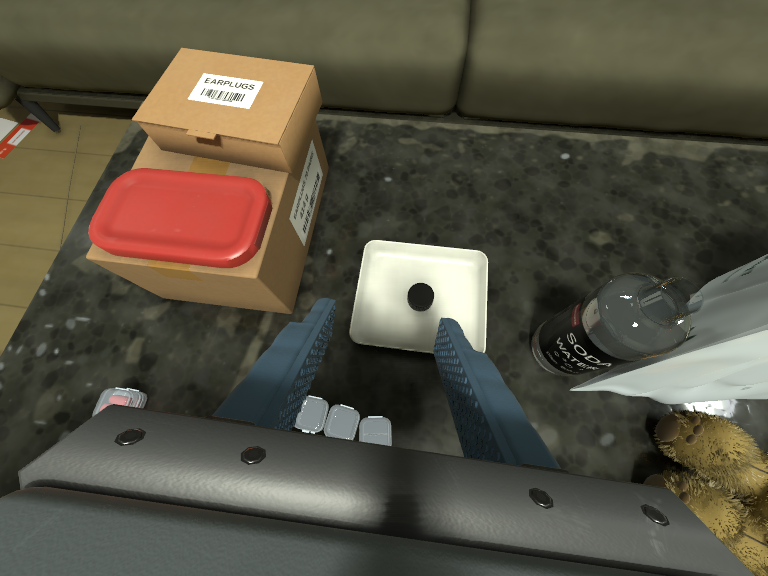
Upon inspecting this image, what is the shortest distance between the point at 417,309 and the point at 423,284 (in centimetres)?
3.2

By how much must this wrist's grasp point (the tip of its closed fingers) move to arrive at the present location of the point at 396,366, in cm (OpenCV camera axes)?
(1.4, 7.0, 19.0)

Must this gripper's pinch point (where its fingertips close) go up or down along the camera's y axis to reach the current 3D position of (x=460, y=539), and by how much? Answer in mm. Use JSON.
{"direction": "down", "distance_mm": 19}

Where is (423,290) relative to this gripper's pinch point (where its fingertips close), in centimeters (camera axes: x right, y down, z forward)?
(4.8, -2.1, 20.1)

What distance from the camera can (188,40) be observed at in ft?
2.52

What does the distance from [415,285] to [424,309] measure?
0.03m

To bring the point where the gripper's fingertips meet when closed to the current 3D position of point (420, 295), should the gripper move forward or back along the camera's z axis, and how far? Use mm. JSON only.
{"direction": "forward", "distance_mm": 199}

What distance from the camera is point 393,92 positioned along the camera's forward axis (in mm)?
818

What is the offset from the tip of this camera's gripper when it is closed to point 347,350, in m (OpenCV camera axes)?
(-0.046, 0.053, 0.199)

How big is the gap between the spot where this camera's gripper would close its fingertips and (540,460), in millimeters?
124

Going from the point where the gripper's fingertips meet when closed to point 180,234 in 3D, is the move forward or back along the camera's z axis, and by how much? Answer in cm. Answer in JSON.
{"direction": "forward", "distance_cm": 11.3}

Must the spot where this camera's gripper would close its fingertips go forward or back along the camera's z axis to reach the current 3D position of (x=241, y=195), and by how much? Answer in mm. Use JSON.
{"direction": "forward", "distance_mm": 128}

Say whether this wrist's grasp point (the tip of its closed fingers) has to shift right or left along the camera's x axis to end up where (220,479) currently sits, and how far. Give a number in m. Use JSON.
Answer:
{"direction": "left", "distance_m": 0.030}

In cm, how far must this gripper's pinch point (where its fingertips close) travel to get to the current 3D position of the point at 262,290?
19.1

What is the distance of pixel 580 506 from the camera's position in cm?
6.7

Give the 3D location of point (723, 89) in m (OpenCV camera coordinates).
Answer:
(0.708, -0.414, 0.689)

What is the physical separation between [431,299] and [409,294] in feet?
0.09

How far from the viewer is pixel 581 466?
0.35 m

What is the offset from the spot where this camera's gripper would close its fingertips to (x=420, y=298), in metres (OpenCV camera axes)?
(0.044, -0.011, 0.198)

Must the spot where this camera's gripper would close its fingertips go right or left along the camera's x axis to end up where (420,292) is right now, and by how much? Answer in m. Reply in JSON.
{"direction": "right", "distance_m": 0.044}
